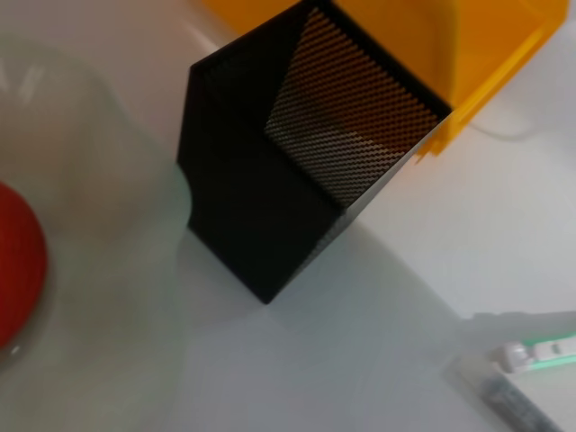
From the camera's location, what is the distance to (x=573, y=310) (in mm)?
314

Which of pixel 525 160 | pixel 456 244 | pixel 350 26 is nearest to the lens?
pixel 350 26

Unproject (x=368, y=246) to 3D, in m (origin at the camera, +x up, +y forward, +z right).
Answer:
(-0.015, 0.300, 0.047)

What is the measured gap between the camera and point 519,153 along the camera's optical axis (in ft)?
1.166

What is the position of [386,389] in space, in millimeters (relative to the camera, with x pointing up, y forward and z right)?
(-83, 268, 51)

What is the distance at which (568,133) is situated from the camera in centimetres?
37.4

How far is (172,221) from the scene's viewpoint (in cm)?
22.3

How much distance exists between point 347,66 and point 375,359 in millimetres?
142

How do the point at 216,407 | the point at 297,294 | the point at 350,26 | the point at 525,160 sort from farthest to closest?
1. the point at 525,160
2. the point at 297,294
3. the point at 216,407
4. the point at 350,26

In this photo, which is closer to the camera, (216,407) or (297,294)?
(216,407)

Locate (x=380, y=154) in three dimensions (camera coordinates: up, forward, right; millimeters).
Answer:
(27, 232, 41)

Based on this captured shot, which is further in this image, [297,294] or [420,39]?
[297,294]

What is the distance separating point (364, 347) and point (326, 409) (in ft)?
0.119

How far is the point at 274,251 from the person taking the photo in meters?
0.225

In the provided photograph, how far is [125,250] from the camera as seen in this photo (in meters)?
0.236

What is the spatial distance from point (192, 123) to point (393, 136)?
3.23 inches

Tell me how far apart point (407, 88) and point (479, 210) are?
13.9 cm

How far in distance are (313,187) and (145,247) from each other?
8.4 centimetres

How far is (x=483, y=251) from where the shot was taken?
0.317m

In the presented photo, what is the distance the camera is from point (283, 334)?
0.878 feet

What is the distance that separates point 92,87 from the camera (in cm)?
23.8

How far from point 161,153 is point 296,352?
0.114 m
